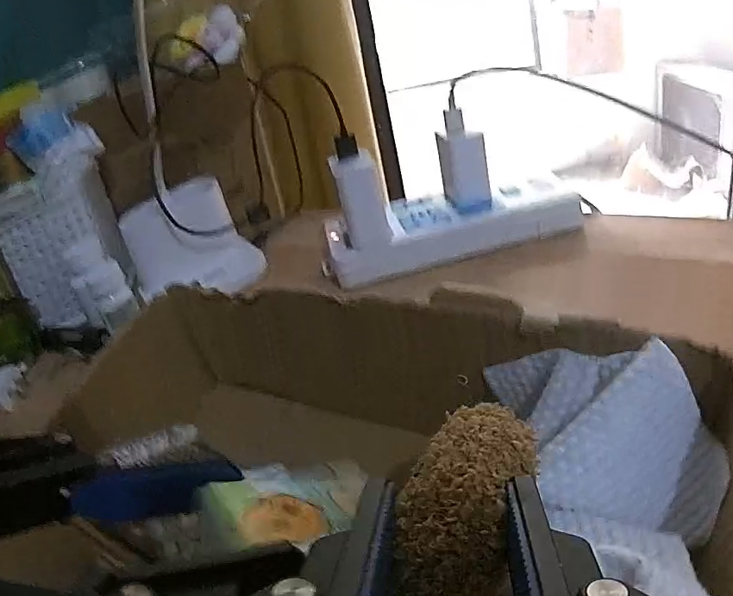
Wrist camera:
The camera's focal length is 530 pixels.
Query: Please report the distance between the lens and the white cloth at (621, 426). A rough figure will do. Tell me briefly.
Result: Depth: 14 centimeters.
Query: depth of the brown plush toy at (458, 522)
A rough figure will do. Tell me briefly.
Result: Maybe 10 centimeters.
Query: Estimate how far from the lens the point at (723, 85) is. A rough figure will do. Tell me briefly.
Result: Roughly 126 centimeters from the viewpoint.
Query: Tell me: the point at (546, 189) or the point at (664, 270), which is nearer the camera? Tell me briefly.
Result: It looks like the point at (664, 270) is nearer.
